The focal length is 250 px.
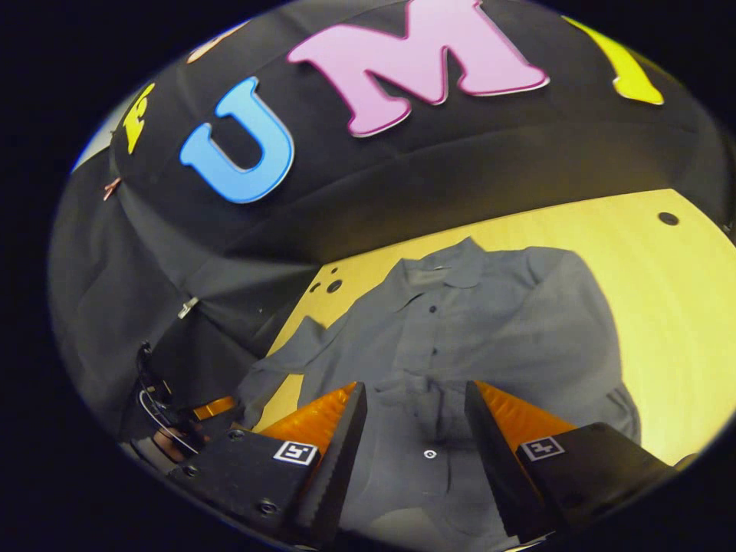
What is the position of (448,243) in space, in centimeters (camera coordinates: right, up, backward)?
(18.7, 8.8, -54.9)

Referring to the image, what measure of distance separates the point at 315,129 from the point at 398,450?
588 millimetres

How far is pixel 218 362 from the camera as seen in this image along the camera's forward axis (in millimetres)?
847

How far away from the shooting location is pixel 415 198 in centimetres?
50.4

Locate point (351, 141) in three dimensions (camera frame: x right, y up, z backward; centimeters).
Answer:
(-4.2, 28.3, -39.7)

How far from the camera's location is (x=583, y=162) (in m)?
0.295

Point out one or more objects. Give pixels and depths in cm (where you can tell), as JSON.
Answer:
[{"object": "button placket", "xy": [430, 383]}, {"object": "shirt", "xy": [455, 330], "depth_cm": 35.6}]

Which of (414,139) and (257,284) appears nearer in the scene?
(414,139)

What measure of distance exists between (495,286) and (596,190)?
0.373m

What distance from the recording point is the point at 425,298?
458 mm

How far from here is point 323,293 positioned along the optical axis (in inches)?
28.35

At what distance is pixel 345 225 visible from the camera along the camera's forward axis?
2.025ft

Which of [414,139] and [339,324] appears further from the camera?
[339,324]

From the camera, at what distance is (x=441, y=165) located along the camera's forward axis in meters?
0.412

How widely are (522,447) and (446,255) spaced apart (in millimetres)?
489

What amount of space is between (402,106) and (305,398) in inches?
23.12

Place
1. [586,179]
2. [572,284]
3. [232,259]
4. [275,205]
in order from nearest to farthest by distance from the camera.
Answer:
[572,284], [586,179], [275,205], [232,259]

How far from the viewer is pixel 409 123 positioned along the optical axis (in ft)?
1.128
